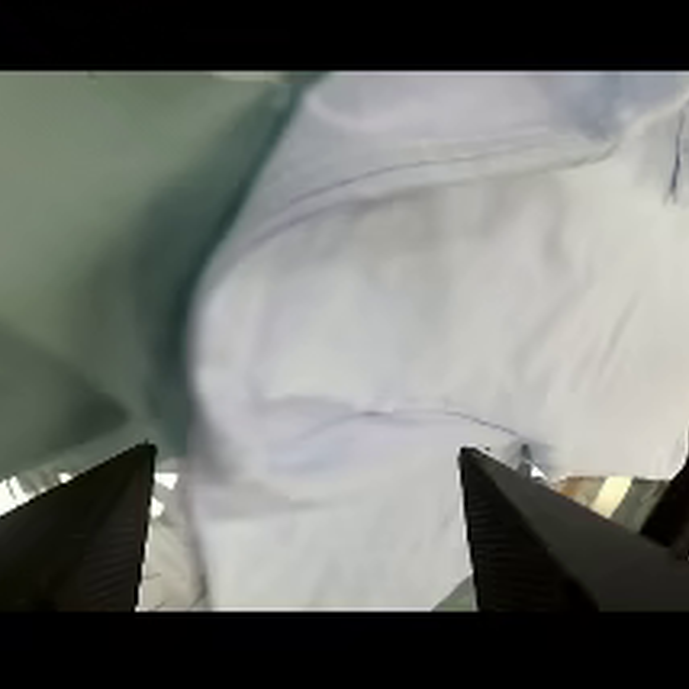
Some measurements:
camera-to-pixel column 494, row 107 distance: 9.1in
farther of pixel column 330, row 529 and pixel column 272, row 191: Pixel column 330, row 529
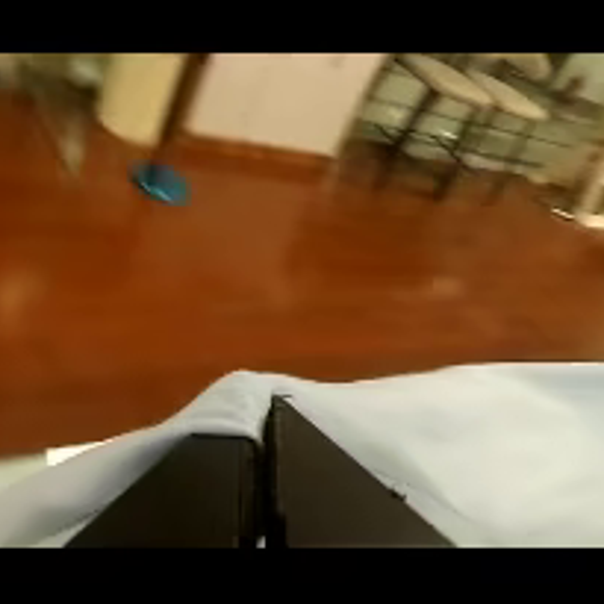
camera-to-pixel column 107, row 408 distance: 40.2in
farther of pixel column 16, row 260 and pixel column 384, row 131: Pixel column 384, row 131
